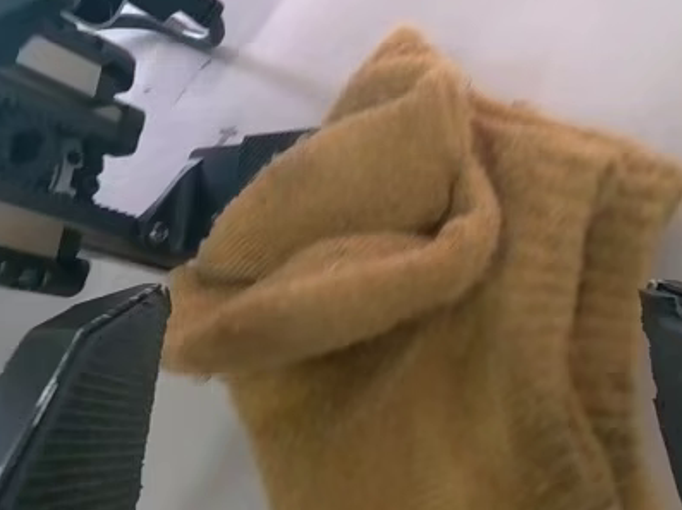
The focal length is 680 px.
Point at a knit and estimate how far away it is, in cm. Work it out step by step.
Pixel: (411, 303)
Edges: (212, 229), (638, 443)
Span in the image = sqrt((638 - 212)**2 + (443 - 229)**2) = 477 px
True span ~ 9.0 cm
Depth = focal length * true span / span in the image = 680 * 9.0 / 477 = 12.8 cm
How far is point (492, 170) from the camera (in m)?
0.131
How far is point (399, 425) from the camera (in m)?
0.124
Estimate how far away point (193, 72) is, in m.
0.235
